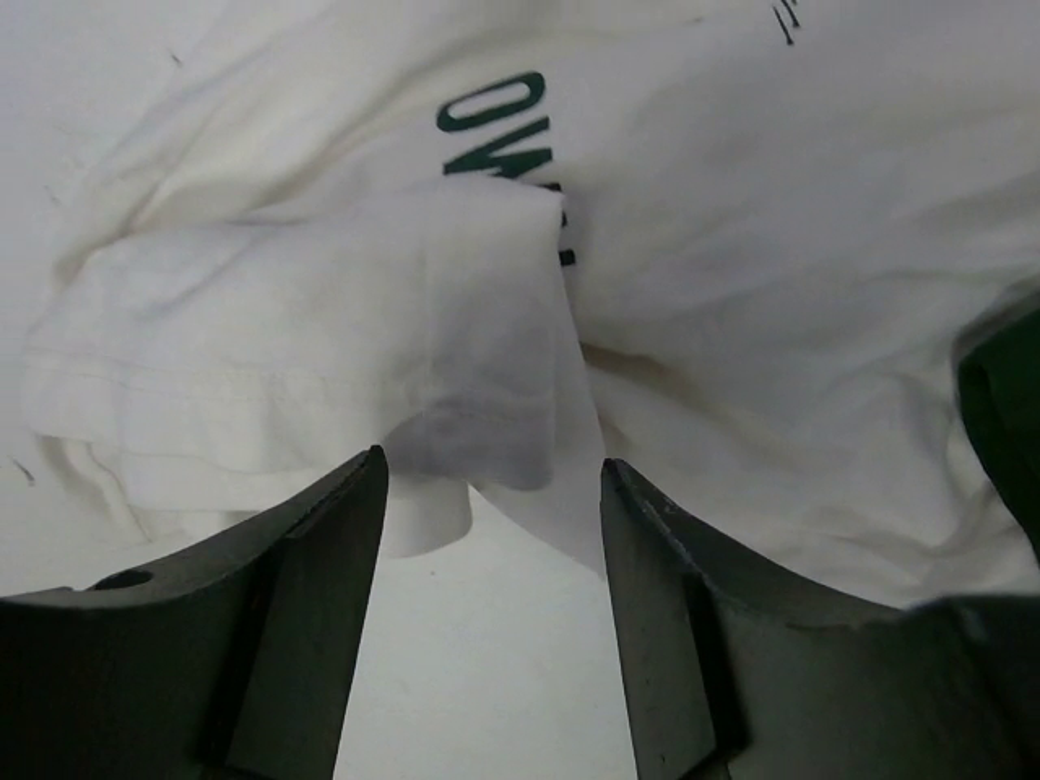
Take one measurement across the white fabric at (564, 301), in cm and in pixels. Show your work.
Actual span: about 27.0 cm
Endpoints: (51, 301), (996, 301)
Apparent span = 996 - 51 = 945 px
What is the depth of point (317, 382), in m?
0.150
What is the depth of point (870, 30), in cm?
14.5
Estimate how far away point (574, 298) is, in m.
0.165
